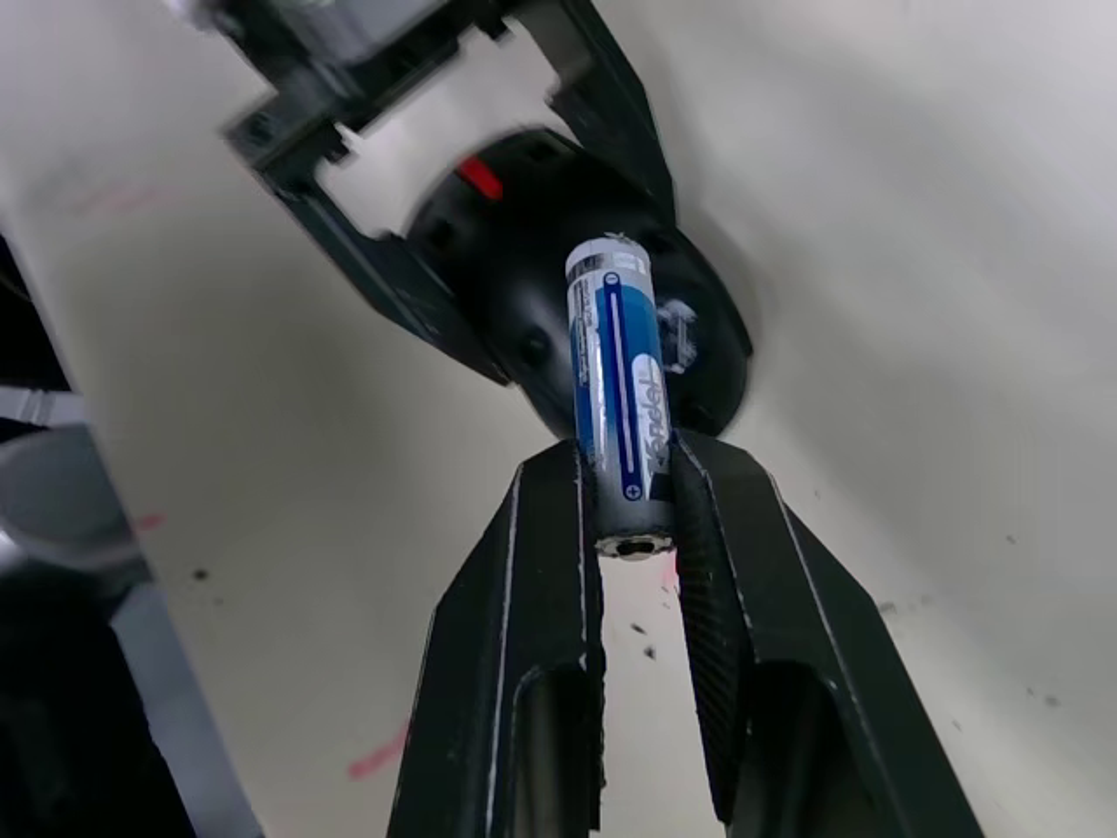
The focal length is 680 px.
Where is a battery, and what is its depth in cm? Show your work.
Location: (618, 376)
Edge pixels: (575, 397), (665, 390)
Apparent size = √((665 − 575)² + (397 − 390)²) = 90 px
Physical size ≈ 1.4 cm
Depth = focal length × physical size / apparent size = 680 × 1.4 / 90 = 10.6 cm
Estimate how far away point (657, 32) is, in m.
0.214
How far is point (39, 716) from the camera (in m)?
0.269
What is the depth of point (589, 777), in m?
0.062
